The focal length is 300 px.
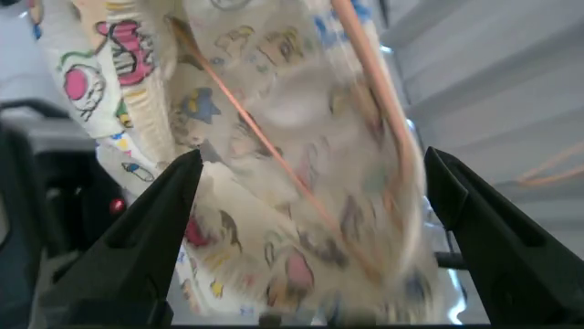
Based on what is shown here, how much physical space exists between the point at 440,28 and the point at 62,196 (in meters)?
1.507

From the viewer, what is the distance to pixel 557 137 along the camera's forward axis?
3.312 feet

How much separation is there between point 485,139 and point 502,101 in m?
0.163

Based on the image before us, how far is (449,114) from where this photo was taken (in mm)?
1352

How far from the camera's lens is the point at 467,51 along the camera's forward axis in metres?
1.218

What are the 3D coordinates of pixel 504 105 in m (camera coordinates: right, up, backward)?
(0.829, 0.230, -1.140)

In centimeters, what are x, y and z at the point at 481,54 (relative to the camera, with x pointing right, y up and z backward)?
(76.2, 44.1, -117.3)

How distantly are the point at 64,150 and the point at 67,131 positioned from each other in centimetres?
4.7

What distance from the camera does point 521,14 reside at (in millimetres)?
1031

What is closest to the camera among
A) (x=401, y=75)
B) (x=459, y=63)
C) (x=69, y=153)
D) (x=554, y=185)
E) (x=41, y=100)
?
(x=69, y=153)

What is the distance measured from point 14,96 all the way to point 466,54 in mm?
1605

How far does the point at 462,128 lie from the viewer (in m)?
1.312

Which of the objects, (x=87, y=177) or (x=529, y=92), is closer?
(x=87, y=177)

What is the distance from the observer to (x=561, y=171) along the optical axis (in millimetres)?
994

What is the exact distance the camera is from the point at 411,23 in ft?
4.552

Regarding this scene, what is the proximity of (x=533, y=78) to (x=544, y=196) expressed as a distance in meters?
0.425

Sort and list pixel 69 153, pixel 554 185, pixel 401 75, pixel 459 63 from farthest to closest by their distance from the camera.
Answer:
1. pixel 401 75
2. pixel 459 63
3. pixel 554 185
4. pixel 69 153

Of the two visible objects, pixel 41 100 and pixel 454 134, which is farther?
pixel 454 134

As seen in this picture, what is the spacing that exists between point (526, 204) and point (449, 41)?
2.411ft

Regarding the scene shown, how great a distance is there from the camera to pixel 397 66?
155.3 centimetres

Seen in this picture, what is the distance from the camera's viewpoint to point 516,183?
3.682ft

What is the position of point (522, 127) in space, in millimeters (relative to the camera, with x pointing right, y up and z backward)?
(870, 140, -1100)

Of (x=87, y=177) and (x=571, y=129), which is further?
(x=571, y=129)
